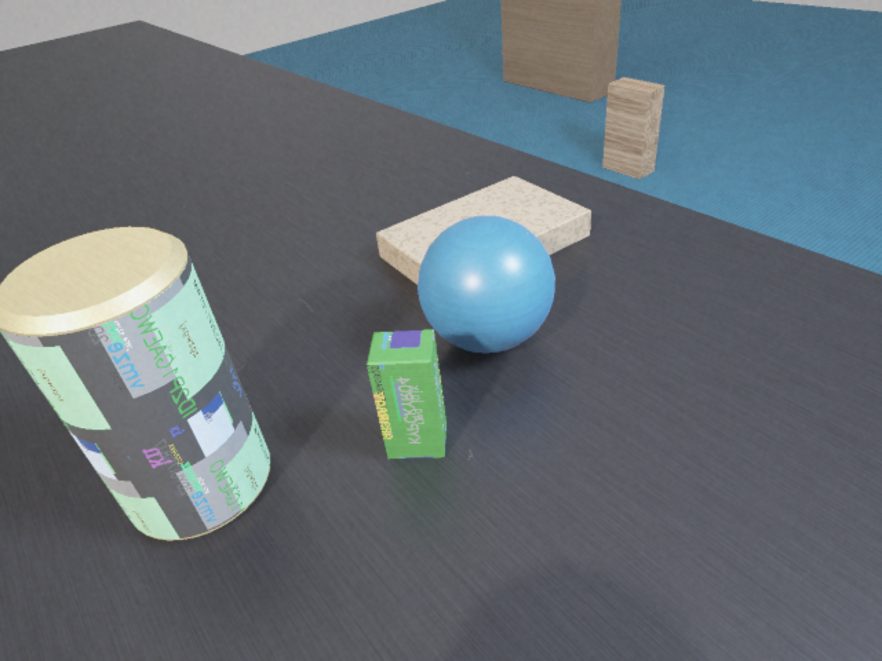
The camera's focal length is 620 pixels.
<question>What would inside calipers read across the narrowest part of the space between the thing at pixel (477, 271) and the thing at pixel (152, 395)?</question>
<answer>approx. 100 millimetres</answer>
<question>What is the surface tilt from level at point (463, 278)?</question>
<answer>approx. 51°</answer>
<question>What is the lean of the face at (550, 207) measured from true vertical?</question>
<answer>approx. 90°</answer>
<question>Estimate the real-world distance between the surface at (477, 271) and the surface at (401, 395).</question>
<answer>approx. 74 millimetres</answer>
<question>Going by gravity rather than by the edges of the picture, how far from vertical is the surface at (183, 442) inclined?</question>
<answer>approx. 0°</answer>
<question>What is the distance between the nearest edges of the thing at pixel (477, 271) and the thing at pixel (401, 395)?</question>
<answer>approx. 34 millimetres</answer>
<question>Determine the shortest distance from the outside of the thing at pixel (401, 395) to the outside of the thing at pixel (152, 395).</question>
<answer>approx. 56 millimetres</answer>
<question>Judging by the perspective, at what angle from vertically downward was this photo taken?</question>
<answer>approx. 52°</answer>
